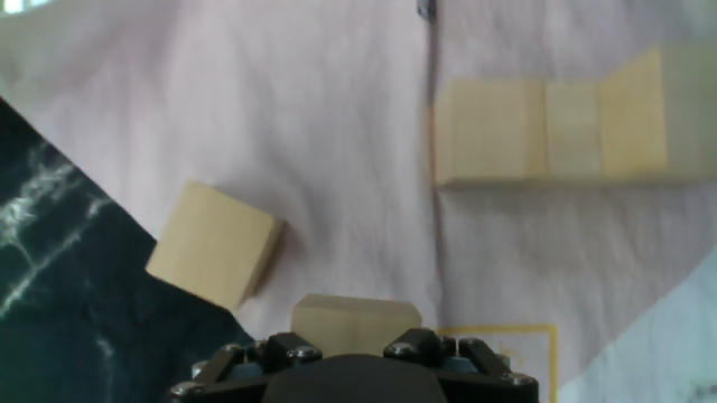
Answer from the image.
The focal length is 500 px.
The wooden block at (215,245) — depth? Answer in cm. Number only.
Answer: 30.4
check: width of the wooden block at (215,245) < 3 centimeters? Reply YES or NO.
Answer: NO
